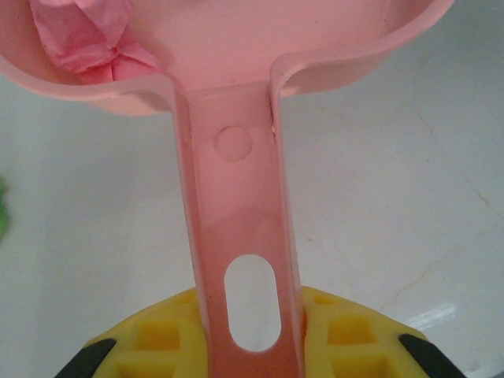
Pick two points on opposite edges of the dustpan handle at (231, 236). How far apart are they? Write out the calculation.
True size: about 2.4 cm
Edge pixels: (190, 242), (290, 229)
Size in the image = sqrt((290 - 190)^2 + (242 - 229)^2) = 101 px
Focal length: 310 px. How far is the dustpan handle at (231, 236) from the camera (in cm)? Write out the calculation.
Distance = focal length * true size / size in the image = 310 * 2.4 / 101 = 7.4 cm
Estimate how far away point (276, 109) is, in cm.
7.2
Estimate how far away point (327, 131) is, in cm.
29.1
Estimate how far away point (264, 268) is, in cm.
26.1
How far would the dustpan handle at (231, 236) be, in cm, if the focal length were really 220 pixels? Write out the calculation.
Distance = focal length * true size / size in the image = 220 * 2.4 / 101 = 5.2 cm
